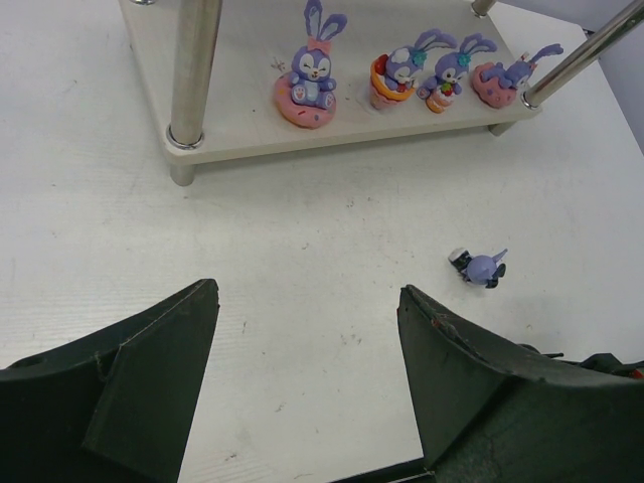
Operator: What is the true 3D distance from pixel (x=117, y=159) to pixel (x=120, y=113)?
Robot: 52 millimetres
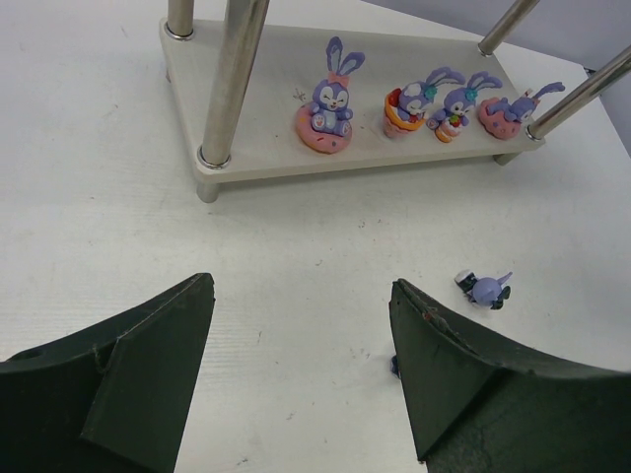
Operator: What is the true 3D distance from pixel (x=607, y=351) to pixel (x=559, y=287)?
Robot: 102 millimetres
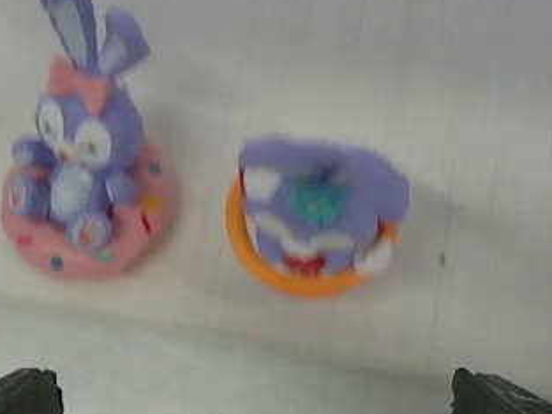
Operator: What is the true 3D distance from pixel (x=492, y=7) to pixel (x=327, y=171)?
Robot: 155 millimetres
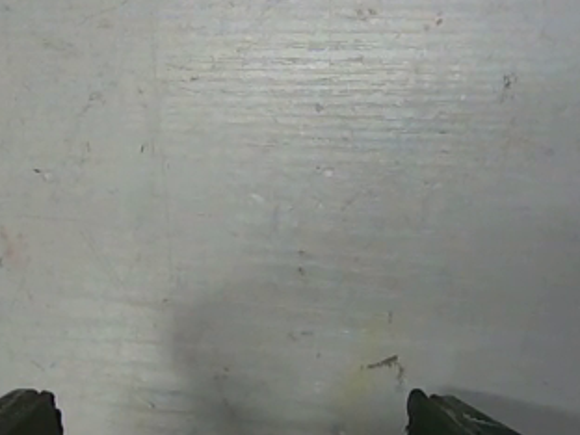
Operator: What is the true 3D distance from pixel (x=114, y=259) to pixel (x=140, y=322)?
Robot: 17 millimetres
